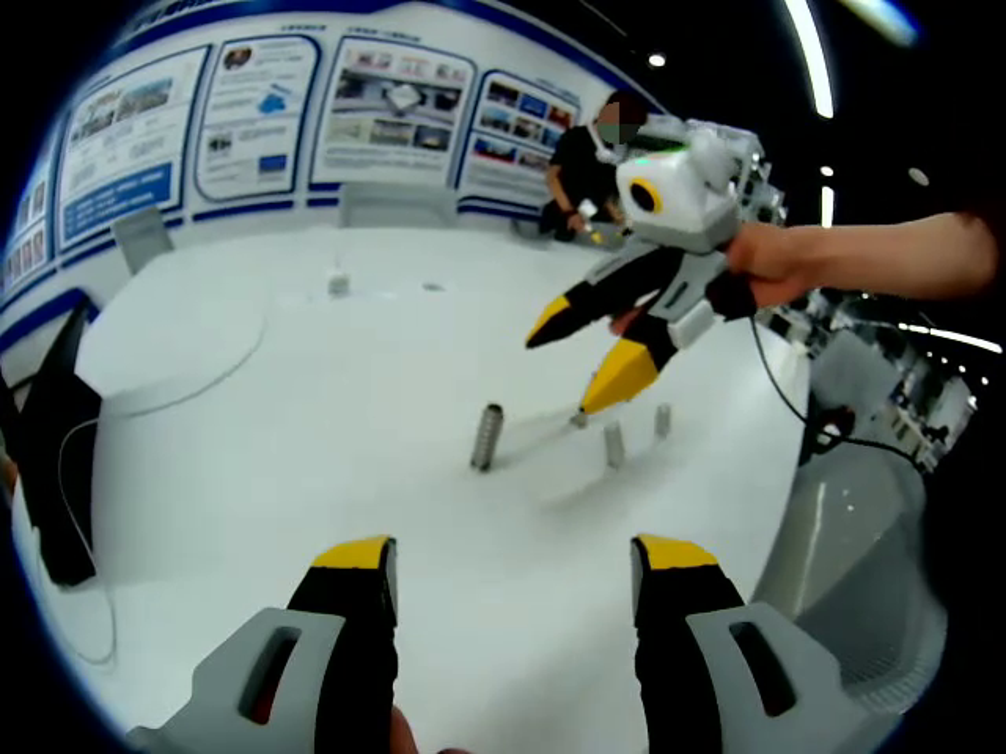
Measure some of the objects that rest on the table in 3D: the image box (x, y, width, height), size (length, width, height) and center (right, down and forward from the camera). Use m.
metal spring: [470, 404, 35, 69]; [0.013, 0.011, 0.056]; [-0.012, 0.047, 0.235] m

